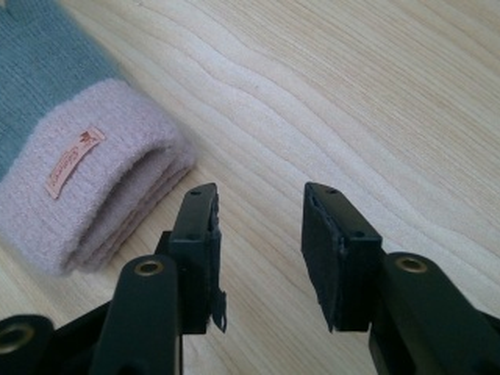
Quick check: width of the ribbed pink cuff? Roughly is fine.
8 cm.

